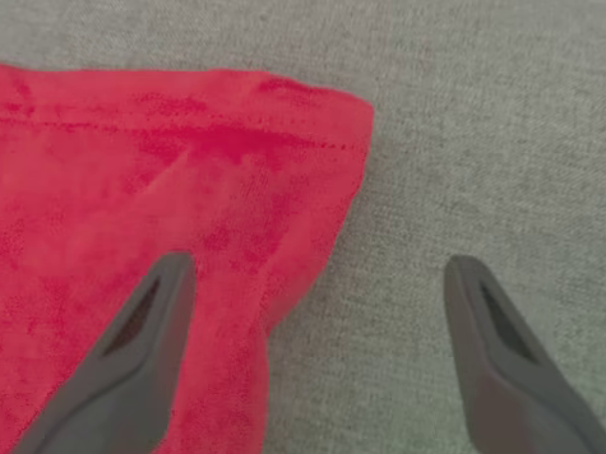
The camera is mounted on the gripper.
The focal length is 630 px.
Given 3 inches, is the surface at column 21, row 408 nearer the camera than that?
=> No
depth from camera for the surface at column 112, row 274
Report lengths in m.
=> 0.147 meters
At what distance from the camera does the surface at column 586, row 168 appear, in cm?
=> 12.8 centimeters
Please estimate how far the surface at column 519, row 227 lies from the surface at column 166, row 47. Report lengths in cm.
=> 9.5 centimeters
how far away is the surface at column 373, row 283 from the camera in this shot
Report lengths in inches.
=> 5.1 inches
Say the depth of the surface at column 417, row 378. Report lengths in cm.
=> 12.2 centimeters
